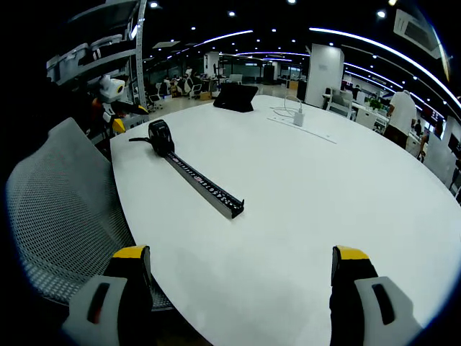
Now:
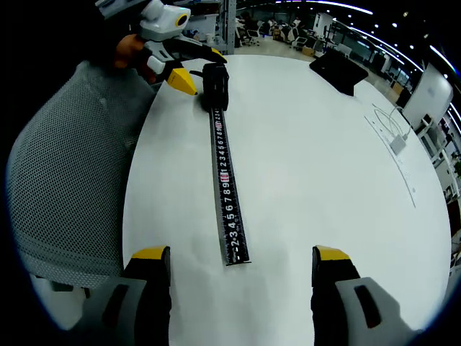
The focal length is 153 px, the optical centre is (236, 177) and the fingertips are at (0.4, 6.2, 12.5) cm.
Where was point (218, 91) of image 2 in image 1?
[166, 139]
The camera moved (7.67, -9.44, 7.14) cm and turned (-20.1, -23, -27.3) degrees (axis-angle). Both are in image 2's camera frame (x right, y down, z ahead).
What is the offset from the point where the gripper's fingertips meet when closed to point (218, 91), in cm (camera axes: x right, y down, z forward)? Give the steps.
In image 1: (166, 139)
Lens distortion: too large to triangulate
Estimated depth ≈ 23.5 cm
Right of the camera ≈ -3.1 cm
Down from the camera ≈ -14.7 cm
Offset = (right, down, depth) - fingertips = (-3.1, -14.7, 23.5) - (0.4, 6.2, 12.5) = (-3.5, -20.9, 11.0) cm
Between the fingers? no
